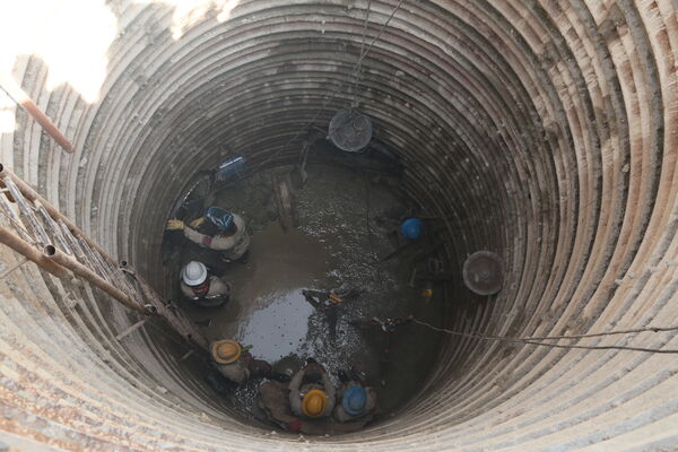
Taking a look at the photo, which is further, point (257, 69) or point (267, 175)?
point (267, 175)

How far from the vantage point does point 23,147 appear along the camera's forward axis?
19.0ft

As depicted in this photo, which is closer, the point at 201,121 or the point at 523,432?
the point at 523,432

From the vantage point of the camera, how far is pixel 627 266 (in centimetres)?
514

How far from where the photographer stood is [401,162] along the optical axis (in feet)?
37.8

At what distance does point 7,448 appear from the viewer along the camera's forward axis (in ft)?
9.16

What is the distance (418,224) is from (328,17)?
5004 millimetres

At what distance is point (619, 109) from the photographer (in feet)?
20.1

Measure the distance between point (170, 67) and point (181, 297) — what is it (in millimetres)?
5063

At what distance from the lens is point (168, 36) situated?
309 inches

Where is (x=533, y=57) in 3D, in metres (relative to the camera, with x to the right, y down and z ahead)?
(3.05, -2.64, 7.38)

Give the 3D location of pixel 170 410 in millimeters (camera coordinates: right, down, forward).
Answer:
(-1823, 1993, 5086)

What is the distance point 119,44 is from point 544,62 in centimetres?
650

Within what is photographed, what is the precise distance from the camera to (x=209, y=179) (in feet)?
37.1

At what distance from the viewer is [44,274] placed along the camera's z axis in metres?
5.12

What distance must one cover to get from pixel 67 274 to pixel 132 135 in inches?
140

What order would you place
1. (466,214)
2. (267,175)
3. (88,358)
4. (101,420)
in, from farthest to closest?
(267,175), (466,214), (88,358), (101,420)

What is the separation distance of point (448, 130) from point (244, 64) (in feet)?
14.3

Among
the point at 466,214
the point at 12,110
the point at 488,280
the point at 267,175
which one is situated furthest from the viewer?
the point at 267,175

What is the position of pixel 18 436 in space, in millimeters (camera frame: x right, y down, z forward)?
(-2004, 1319, 2949)

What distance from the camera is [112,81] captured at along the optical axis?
7309 mm

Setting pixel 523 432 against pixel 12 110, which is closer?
pixel 523 432

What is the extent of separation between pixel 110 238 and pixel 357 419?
5730mm
